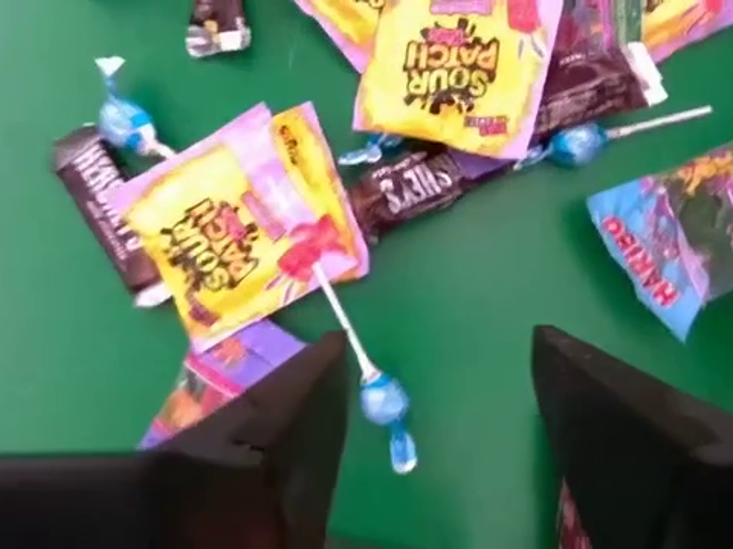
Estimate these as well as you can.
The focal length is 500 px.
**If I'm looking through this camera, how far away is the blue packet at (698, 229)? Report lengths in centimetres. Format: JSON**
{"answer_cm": 21.0}

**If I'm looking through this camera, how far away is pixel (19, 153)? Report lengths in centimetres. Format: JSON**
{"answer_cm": 24.0}

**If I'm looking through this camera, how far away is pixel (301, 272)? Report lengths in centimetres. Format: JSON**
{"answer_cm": 21.6}

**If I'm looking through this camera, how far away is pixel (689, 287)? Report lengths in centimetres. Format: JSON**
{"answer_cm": 20.9}

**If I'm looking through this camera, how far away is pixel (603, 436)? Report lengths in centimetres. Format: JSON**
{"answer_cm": 7.5}

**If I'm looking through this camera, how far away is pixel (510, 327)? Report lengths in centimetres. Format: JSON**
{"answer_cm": 22.6}

